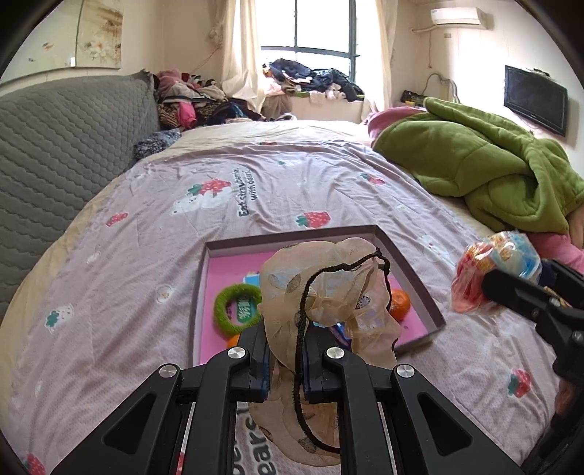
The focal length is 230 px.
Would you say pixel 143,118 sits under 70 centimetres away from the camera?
No
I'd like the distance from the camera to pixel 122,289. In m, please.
0.291 metres
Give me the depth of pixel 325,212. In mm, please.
468 millimetres
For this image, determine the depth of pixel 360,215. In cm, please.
46.0 centimetres
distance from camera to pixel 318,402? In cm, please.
6.6 centimetres
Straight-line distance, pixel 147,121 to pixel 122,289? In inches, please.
53.4 inches
